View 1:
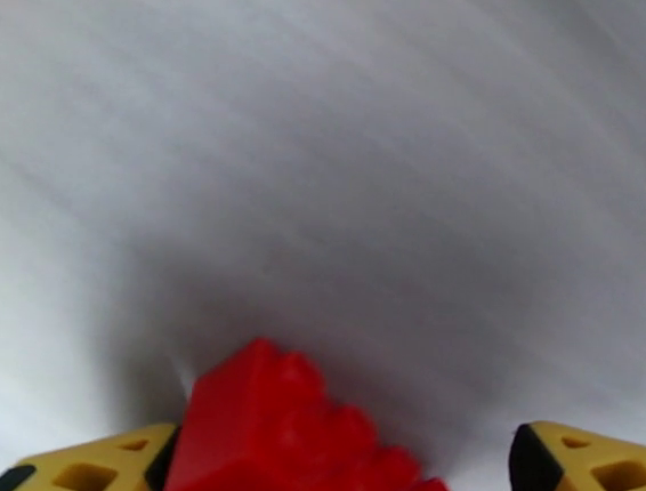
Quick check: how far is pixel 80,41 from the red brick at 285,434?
6.9 centimetres
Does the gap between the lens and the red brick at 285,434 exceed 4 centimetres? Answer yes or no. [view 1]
yes
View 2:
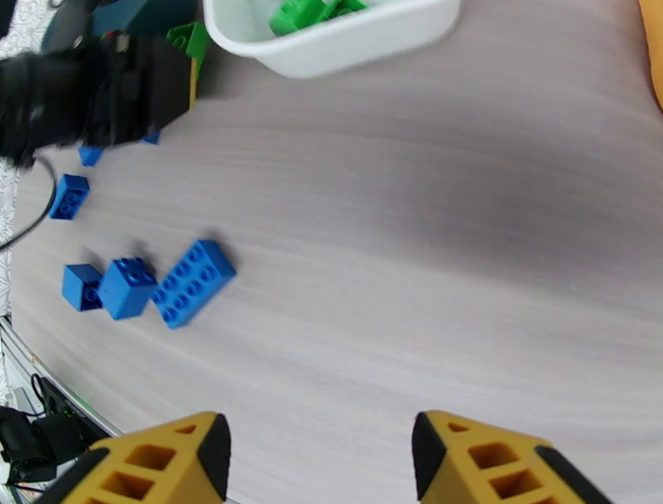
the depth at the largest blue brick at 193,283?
22.3 centimetres
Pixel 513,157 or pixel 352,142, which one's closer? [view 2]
pixel 513,157
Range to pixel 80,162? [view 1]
7.4 centimetres
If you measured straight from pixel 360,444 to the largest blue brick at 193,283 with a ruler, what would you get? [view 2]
15.3 centimetres
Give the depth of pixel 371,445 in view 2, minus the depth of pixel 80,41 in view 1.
14.2 centimetres
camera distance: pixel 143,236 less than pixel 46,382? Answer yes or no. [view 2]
yes
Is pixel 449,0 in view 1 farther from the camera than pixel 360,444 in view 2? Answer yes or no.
no
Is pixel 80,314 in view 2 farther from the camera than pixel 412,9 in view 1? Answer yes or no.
yes
